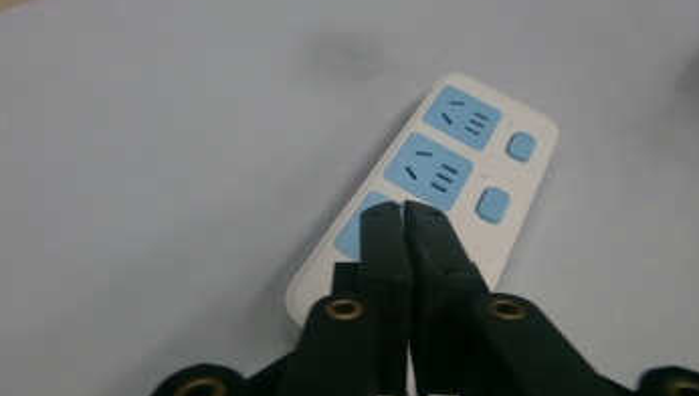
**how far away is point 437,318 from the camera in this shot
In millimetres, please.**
about 78 millimetres

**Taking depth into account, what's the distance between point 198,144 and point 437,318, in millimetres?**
about 191 millimetres

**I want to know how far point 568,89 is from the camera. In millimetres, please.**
about 293 millimetres

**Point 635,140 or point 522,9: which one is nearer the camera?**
point 635,140

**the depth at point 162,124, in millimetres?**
about 240 millimetres

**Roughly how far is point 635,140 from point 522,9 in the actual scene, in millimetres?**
about 134 millimetres

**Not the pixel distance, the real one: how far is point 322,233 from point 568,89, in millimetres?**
about 200 millimetres

